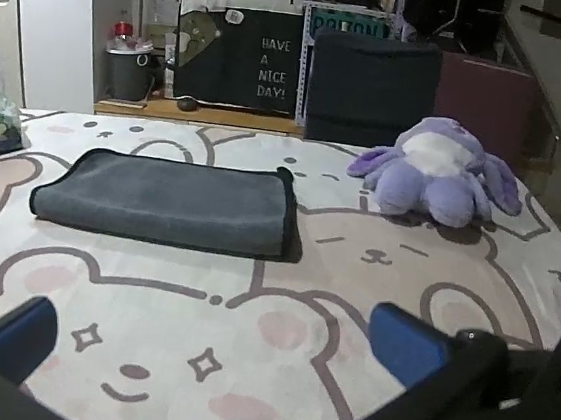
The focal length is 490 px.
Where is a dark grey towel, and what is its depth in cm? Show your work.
Pixel: (199, 207)
Edges: (36, 188), (296, 215)
Size in the image = √((296 - 36)² + (215 - 188)²) = 261 px
True size ≈ 30.8 cm
Depth = focal length × true size / size in the image = 490 × 30.8 / 261 = 57.8 cm
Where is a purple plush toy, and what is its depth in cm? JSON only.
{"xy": [434, 166], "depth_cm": 58.4}
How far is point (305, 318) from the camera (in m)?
0.431
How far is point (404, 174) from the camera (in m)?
0.581
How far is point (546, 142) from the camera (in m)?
2.063
